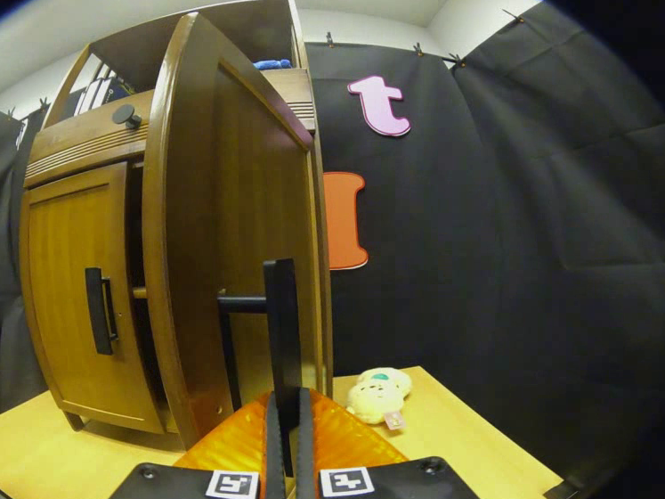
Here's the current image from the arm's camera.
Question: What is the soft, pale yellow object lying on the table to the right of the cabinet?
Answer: It is a small plush toy with a tag on it.

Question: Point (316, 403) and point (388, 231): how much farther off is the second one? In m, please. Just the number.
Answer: 0.791

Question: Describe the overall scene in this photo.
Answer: A wooden cabinet with black handles stands on a light yellow tabletop, with one of its doors swung open toward the camera. Dark sheets hang from clips behind it, with a pink letter and an orange letter on them, and a small plush toy lies on the table. Part of a gripper with orange fingers and black-and-white markers shows at the bottom.

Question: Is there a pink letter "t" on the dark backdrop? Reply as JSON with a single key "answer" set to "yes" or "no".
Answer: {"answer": "yes"}

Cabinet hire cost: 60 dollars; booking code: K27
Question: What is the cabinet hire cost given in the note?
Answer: 60 dollars

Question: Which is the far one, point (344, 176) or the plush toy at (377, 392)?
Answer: point (344, 176)

